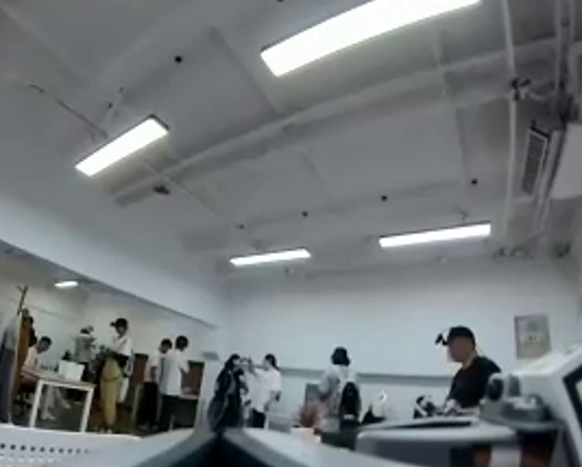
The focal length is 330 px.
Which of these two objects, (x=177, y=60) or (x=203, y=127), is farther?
(x=203, y=127)

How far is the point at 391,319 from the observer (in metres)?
4.678

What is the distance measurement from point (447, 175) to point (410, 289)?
71.70 inches

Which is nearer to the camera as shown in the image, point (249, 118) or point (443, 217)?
point (249, 118)

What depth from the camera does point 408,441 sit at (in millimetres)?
204

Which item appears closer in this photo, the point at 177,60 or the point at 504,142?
the point at 177,60

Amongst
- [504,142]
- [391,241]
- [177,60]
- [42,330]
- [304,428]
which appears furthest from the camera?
[42,330]

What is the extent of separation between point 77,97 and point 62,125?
20.95 inches

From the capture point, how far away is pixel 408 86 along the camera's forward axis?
2621 mm

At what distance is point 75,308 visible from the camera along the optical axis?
4835 mm

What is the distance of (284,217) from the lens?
177.28 inches

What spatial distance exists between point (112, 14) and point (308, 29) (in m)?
1.781

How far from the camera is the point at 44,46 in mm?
2315

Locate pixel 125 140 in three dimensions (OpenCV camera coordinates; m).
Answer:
(-1.256, -0.756, 2.314)

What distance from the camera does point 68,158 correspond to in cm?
359.0

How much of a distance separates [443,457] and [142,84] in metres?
3.386

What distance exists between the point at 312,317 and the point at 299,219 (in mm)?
1609

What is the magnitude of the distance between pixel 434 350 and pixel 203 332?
3519 millimetres

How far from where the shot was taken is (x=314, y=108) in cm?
288.8

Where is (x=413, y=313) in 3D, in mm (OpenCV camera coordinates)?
(1739, 1083, 4601)

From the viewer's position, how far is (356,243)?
16.078ft

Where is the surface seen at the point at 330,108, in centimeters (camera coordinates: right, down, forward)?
(36.4, -108.9, 287.4)

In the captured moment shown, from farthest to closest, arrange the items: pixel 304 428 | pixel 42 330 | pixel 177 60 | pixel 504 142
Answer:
pixel 42 330 > pixel 504 142 > pixel 177 60 > pixel 304 428
